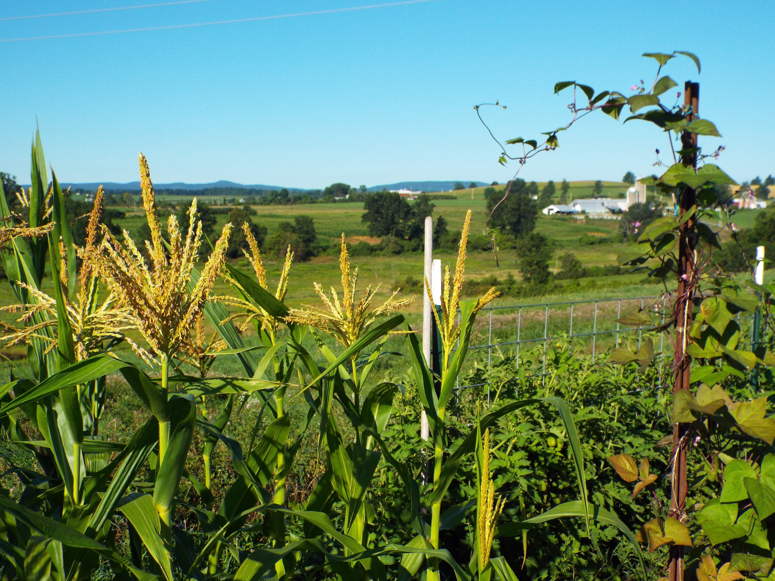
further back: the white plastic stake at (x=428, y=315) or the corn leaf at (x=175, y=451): The white plastic stake
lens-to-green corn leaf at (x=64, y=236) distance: 1.81 m
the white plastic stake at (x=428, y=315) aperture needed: 0.03 m
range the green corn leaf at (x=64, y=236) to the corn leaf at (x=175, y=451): 0.66 m
